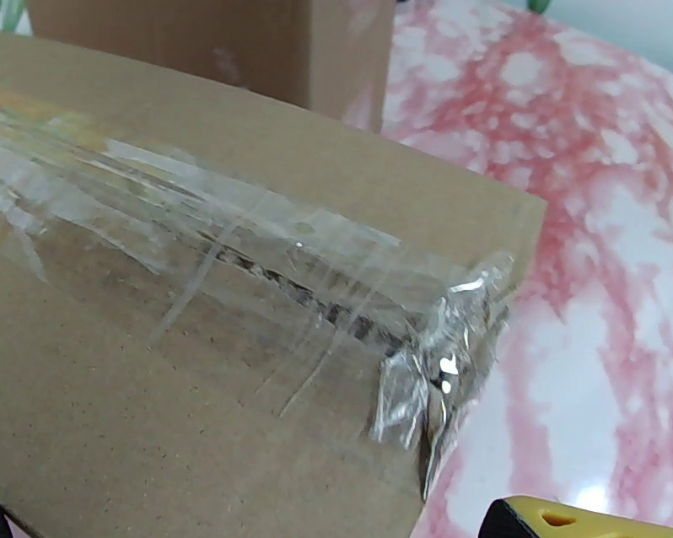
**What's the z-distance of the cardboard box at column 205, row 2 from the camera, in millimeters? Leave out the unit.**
260

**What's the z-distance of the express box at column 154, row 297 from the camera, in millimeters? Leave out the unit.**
112

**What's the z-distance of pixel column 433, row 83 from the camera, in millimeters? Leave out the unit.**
486

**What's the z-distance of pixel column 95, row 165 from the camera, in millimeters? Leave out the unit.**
136

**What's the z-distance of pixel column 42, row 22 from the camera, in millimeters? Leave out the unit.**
327

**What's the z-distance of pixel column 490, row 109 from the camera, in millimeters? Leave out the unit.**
470

